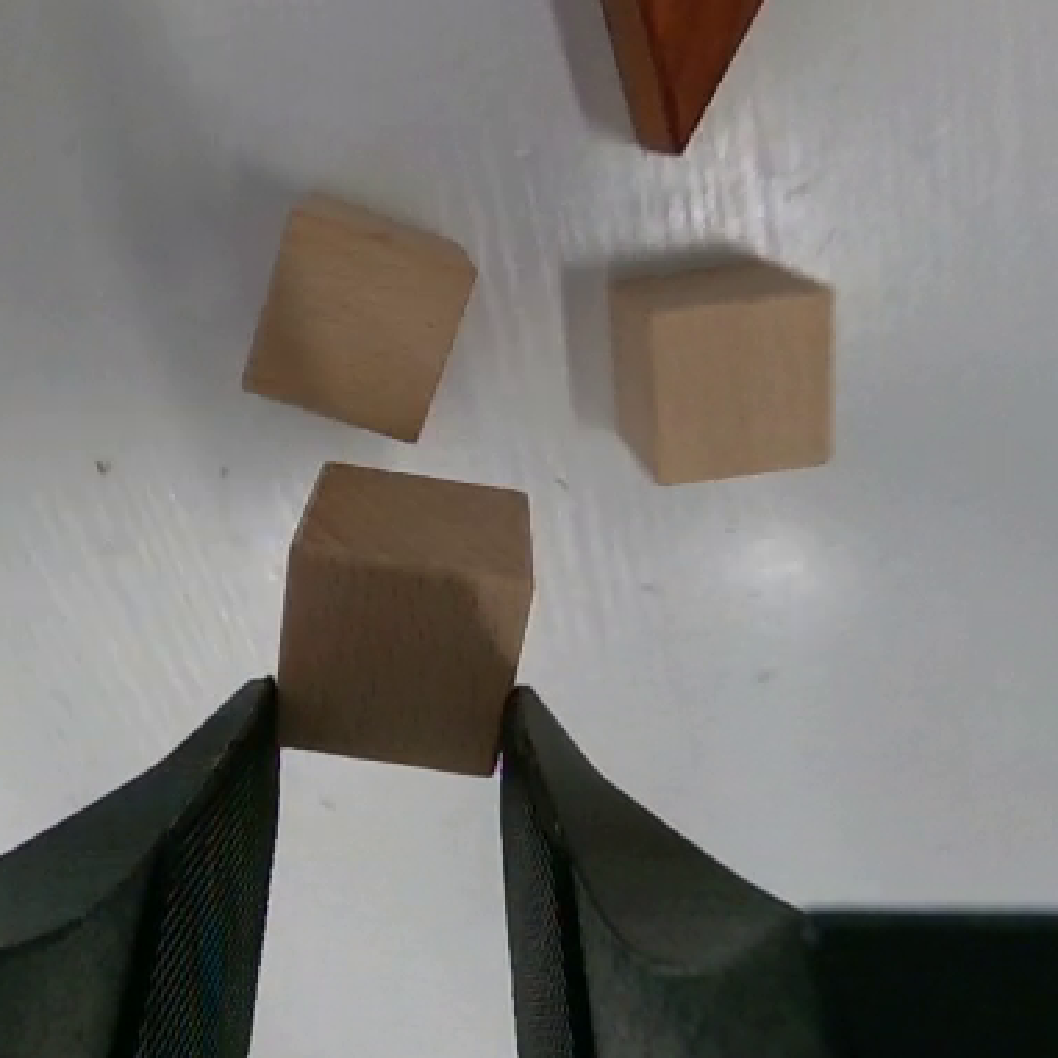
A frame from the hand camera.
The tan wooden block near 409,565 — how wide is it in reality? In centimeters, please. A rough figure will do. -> 3 cm, roughly.
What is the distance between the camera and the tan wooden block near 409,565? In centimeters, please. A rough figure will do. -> Approximately 13 cm.
